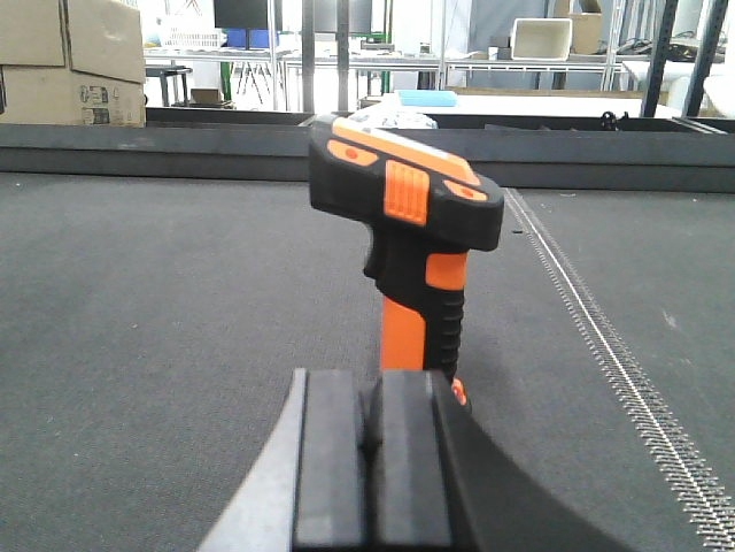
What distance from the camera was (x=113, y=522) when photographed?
0.937ft

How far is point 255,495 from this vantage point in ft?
0.266

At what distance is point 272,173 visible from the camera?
0.908 m

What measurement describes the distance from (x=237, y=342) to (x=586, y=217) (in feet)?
1.679

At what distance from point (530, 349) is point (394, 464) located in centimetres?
38.3

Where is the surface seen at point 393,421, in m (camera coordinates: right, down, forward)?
(0.005, 0.027, 0.096)

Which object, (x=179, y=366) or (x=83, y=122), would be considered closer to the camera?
(x=179, y=366)

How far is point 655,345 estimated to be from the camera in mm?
453

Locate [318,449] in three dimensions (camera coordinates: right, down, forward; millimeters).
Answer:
(-7, 30, 89)

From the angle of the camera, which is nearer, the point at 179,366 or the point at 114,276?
the point at 179,366

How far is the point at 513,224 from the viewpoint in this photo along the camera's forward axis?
0.721m

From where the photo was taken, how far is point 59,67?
35.05 inches

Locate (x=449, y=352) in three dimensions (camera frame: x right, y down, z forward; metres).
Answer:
(0.046, 0.051, 0.311)

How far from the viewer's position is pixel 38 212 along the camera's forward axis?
743 millimetres

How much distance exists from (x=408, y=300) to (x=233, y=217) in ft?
1.595

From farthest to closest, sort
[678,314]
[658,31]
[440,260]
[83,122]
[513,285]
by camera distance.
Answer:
[658,31]
[83,122]
[513,285]
[678,314]
[440,260]

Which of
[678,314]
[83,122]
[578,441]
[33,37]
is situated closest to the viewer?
[578,441]

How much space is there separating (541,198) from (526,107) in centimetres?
145.6

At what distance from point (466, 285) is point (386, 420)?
46.5 cm

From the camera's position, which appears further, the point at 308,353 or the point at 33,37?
the point at 33,37

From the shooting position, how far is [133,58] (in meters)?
1.097

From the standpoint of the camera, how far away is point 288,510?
0.256 ft

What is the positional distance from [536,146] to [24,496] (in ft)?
2.541
